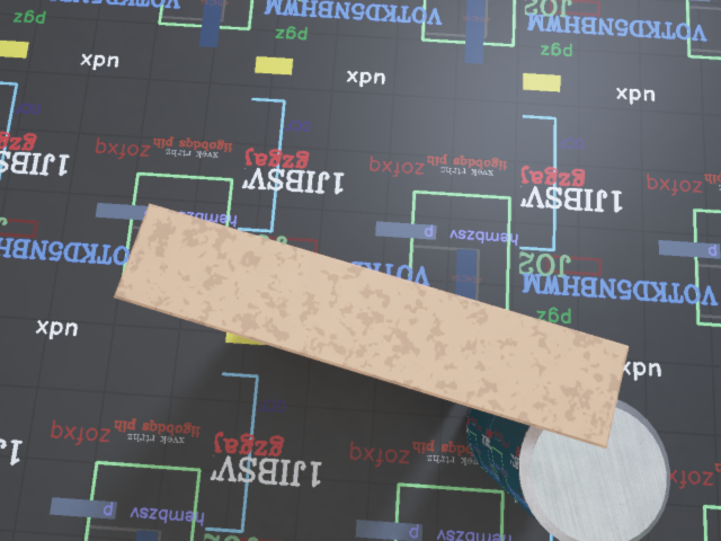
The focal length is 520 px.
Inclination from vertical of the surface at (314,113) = 90 deg
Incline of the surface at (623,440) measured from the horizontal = 0 deg
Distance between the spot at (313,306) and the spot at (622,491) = 168 mm
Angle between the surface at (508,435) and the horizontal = 90 deg
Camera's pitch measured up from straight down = 9 deg
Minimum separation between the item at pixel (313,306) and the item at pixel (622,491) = 10 mm
